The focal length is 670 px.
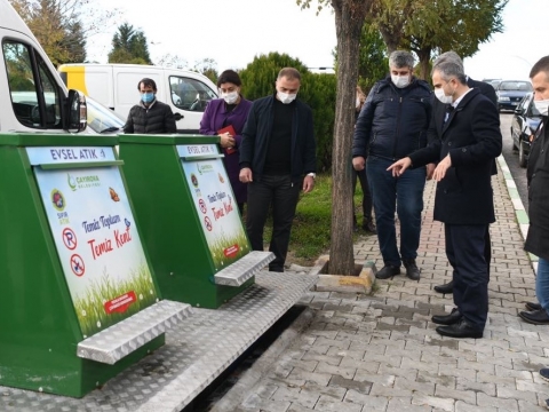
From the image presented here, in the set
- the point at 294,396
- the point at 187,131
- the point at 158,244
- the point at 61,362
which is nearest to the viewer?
the point at 61,362

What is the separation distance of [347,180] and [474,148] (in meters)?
1.73

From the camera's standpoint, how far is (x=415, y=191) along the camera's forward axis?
6.26 metres

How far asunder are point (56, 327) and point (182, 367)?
75 cm

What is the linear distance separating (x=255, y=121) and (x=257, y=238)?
41.4 inches

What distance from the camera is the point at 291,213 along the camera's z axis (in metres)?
6.06

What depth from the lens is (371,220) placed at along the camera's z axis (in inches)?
360

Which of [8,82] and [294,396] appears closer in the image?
[294,396]

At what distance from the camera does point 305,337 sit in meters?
4.93

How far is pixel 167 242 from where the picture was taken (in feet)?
15.6

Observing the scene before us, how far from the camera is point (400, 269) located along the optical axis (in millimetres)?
6830

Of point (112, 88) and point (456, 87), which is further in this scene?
point (112, 88)

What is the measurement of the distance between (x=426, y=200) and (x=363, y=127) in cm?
549

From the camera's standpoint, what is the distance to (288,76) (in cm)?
582

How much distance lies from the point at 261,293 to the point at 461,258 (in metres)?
1.53

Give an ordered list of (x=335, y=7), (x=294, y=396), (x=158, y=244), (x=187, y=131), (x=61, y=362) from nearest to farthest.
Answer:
(x=61, y=362) < (x=294, y=396) < (x=158, y=244) < (x=335, y=7) < (x=187, y=131)

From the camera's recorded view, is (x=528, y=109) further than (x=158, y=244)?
Yes

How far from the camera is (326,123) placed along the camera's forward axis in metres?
12.5

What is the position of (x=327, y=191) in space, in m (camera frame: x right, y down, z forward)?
(0.93, -0.25, 11.59)

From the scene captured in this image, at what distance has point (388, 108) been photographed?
246 inches

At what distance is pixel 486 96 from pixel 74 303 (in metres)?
3.46

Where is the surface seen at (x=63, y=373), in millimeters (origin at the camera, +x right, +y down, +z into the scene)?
(-999, 794, 3216)

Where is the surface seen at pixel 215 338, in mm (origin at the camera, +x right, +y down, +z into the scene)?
(-361, 813, 4131)
